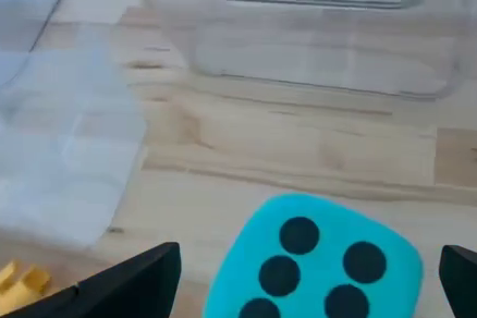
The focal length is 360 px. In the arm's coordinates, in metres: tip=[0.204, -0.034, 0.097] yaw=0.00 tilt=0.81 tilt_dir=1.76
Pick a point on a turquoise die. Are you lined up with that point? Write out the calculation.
Turquoise die: pixel (312, 303)
Spot straight below the gripper: (321, 280)
Gap right in the picture ~ -0.005 m
Gap up in the picture ~ -0.008 m
Picture right, in the arm's axes = (cos(yaw), sin(yaw)) = (cos(0.00), sin(0.00)) = (1.000, 0.000)
Picture up, in the arm's axes = (-sin(yaw), cos(yaw)) = (0.000, 1.000)
Move = gap right * picture right + gap up * picture up = -0.005 * (1.000, 0.000) + (-0.008) * (0.000, 1.000) = (-0.005, -0.008) m
Goal = tip + move = (0.204, -0.034) + (-0.005, -0.008) = (0.199, -0.042) m
Length of the move = sqrt((-0.005)**2 + (-0.008)**2) = 0.009 m
Lined up (within 0.02 m)? 0.009 < 0.02, so yes
